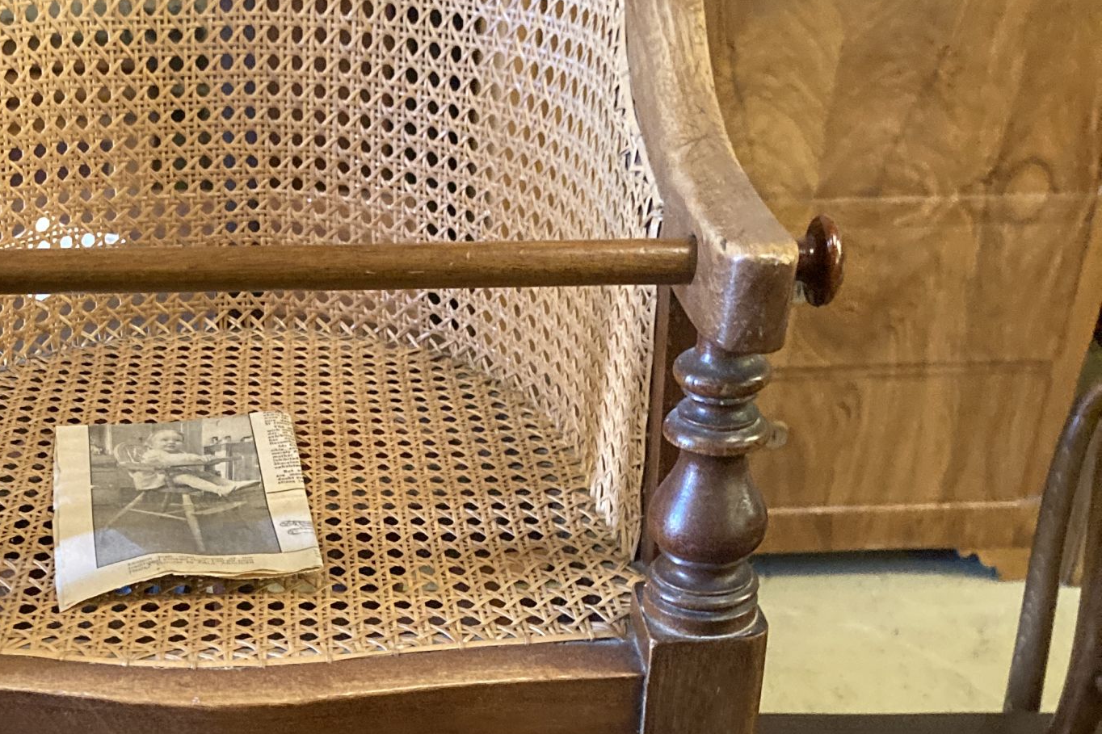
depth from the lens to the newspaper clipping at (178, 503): 91.8 cm.
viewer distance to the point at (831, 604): 155.4 cm.
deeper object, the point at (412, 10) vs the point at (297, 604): The point at (412, 10).
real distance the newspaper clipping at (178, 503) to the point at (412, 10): 27.2 cm.
